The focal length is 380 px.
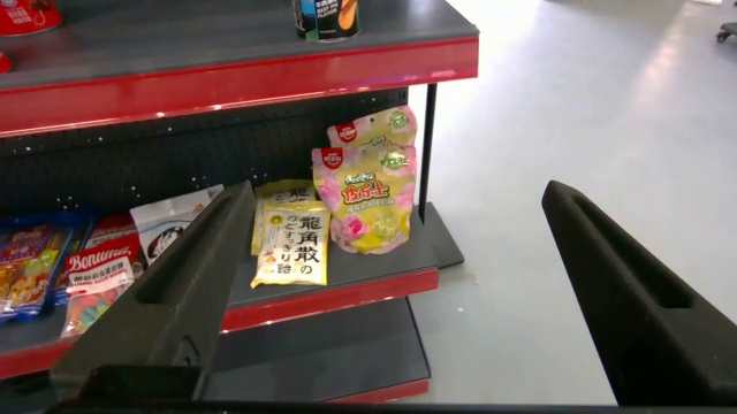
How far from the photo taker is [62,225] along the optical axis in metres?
0.735

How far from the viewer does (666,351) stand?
0.238 feet

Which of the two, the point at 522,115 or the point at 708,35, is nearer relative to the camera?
the point at 522,115

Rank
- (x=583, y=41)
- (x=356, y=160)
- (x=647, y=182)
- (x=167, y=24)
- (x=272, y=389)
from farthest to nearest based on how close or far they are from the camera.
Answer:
1. (x=583, y=41)
2. (x=647, y=182)
3. (x=272, y=389)
4. (x=356, y=160)
5. (x=167, y=24)

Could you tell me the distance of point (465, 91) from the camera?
6.665 ft

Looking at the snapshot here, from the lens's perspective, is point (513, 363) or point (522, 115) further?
point (522, 115)

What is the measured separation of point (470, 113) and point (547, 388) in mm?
1292

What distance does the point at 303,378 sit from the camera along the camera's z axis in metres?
0.956

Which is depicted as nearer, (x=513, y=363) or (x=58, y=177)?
(x=58, y=177)

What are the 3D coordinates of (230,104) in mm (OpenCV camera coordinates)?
(-132, -97, 359)

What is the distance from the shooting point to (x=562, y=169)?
168.9 centimetres

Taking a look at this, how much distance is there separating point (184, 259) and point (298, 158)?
739 mm

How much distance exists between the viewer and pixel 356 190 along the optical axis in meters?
0.636

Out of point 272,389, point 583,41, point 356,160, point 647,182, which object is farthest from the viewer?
point 583,41

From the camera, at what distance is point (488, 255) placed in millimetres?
1355

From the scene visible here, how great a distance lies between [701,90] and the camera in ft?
6.863

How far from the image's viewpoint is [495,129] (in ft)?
6.025

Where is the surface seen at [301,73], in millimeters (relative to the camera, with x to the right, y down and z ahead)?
(-66, -126, 361)

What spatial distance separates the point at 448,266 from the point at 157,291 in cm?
129.4

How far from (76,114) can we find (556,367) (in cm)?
122.3

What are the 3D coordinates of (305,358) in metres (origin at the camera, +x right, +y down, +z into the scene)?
(-0.169, 0.395, 0.991)

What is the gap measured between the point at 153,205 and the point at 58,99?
1.383 feet

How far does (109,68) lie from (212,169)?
452mm
